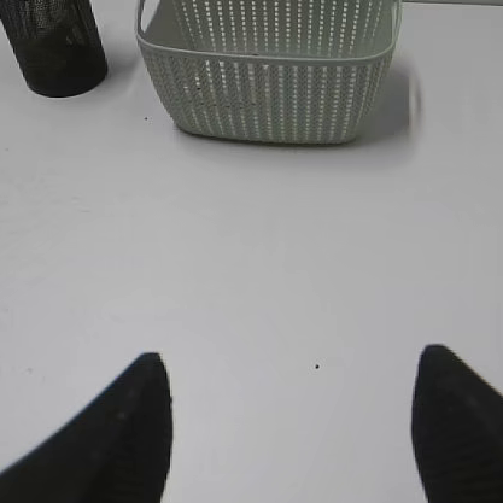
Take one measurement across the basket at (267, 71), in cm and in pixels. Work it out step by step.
True span ≈ 18.3 cm
Edge pixels: (150, 72), (385, 72)
Span in the image = 385 - 150 = 235 px
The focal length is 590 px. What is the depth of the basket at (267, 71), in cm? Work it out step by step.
Depth = focal length * true span / span in the image = 590 * 18.3 / 235 = 45.9 cm
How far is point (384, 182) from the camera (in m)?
0.480
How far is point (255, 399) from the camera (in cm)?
36.1
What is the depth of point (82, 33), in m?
0.531
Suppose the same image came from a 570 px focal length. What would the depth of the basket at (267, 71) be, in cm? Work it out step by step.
Depth = focal length * true span / span in the image = 570 * 18.3 / 235 = 44.4 cm
